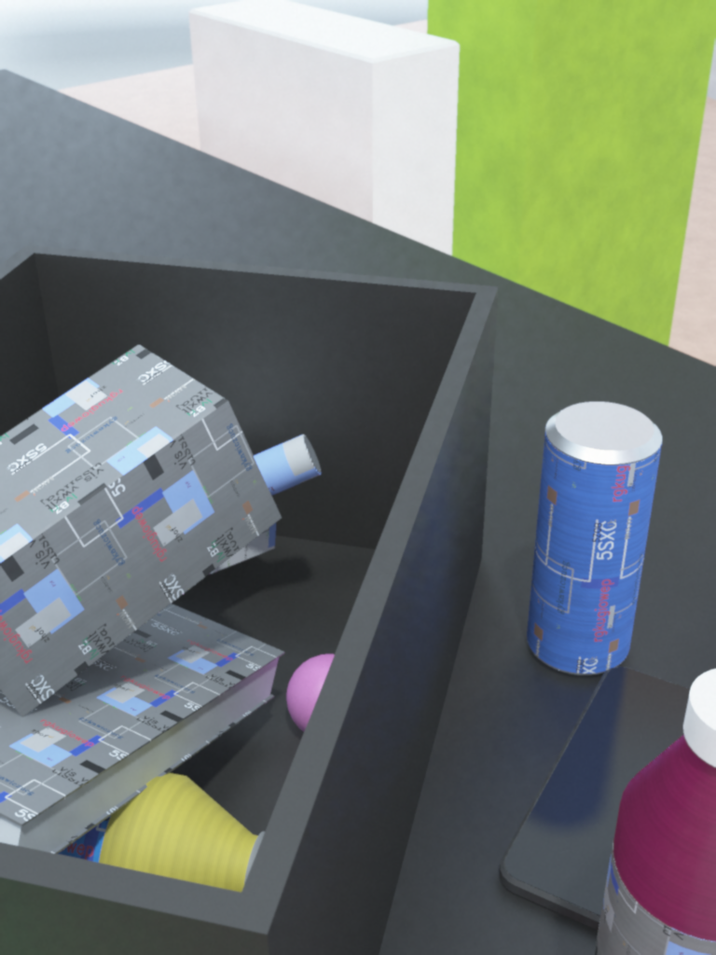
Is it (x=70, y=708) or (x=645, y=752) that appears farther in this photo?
(x=645, y=752)

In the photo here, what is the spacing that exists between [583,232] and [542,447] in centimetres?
99.7

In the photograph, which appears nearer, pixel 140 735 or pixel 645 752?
pixel 140 735

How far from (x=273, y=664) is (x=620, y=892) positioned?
0.211 m

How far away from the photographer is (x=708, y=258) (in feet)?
10.873

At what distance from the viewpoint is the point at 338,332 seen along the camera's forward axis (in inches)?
23.59

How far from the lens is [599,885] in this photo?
467 millimetres

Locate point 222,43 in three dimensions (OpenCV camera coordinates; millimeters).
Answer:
(-184, -588, 1553)

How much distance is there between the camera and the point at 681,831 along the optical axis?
33.4cm

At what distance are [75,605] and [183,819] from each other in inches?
3.62

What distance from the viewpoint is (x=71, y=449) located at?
0.433 meters

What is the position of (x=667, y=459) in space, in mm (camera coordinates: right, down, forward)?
(204, -12, 755)

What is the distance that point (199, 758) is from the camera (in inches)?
21.03

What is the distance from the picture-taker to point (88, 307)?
24.75 inches

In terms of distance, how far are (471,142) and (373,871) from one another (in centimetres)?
135.2

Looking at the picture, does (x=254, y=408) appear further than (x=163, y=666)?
Yes

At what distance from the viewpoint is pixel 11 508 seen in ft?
1.361

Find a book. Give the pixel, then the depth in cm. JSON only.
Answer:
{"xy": [125, 725], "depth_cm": 43.8}
